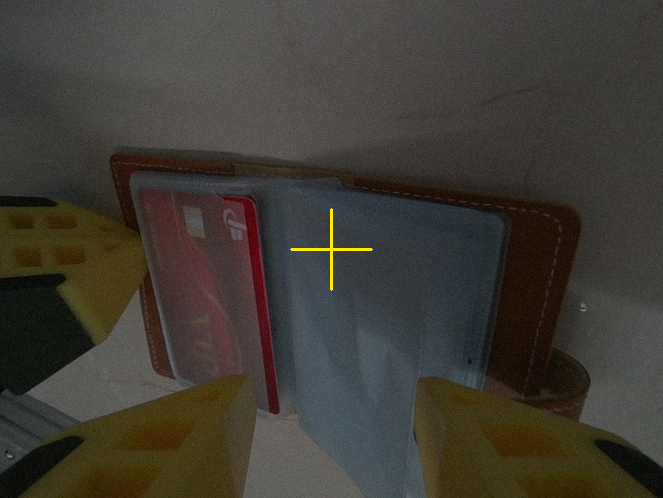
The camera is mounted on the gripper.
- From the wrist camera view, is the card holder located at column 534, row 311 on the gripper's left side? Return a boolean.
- False
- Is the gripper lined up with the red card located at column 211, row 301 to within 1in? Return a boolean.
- False
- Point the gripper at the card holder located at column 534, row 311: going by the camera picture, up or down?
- Up.
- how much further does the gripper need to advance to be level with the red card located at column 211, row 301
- 2.3in.
